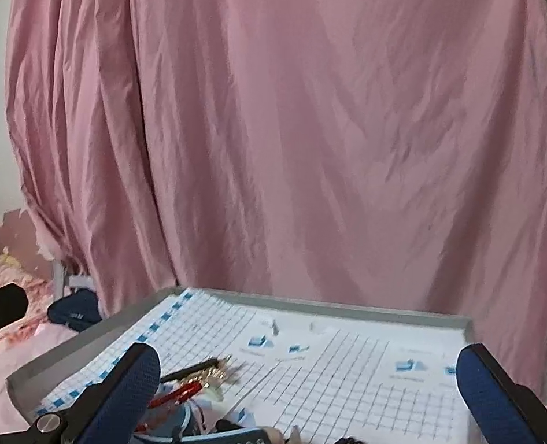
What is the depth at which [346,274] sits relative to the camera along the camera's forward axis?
0.77 metres

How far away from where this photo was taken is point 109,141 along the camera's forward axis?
80.6cm

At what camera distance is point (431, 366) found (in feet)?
0.83

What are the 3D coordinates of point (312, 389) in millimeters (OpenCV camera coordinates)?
(28, 127, 249)

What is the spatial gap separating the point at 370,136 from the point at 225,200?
0.39 metres

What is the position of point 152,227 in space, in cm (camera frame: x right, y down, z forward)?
(-29.2, 1.0, 82.2)

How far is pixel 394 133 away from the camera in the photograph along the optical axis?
2.041 ft

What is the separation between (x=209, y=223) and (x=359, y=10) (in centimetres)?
58.4

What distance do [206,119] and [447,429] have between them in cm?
79.8

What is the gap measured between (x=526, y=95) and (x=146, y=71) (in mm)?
831

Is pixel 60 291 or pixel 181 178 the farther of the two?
pixel 60 291

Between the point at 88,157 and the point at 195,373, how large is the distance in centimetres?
70.9

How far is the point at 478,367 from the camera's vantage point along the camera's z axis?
0.09m

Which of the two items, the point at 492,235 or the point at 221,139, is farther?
the point at 221,139

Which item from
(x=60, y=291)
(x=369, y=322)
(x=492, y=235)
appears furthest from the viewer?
(x=60, y=291)

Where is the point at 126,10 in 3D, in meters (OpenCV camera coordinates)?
(-0.419, -0.590, 0.802)

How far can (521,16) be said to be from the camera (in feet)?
1.51

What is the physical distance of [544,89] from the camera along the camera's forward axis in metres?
0.48

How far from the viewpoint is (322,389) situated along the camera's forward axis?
0.25 meters

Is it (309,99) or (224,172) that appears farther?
(224,172)

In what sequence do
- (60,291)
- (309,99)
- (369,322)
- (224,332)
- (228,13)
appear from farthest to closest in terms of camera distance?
(60,291)
(228,13)
(309,99)
(224,332)
(369,322)

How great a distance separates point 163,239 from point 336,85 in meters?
0.53

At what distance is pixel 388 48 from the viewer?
22.97 inches
